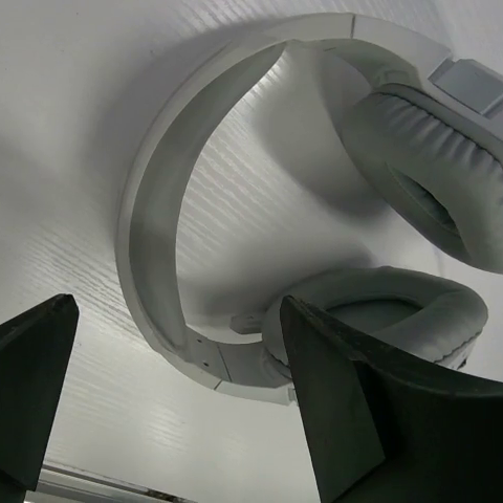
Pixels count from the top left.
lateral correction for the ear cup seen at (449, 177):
right
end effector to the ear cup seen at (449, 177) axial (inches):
1.6
